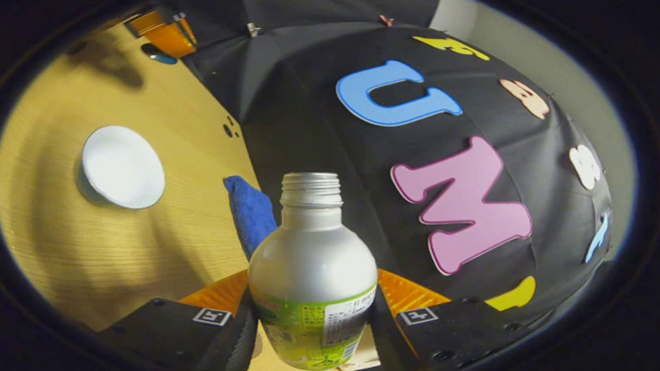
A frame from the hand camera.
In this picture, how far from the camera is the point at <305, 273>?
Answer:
It's roughly 78 millimeters from the lens.
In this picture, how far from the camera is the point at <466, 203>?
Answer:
It's roughly 455 millimeters from the lens.
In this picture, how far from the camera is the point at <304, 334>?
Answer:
It's roughly 79 millimeters from the lens.
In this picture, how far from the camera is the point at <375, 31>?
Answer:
It's roughly 587 millimeters from the lens.
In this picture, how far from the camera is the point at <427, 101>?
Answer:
It's roughly 524 millimeters from the lens.
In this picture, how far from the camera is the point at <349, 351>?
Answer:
It's roughly 97 millimeters from the lens.
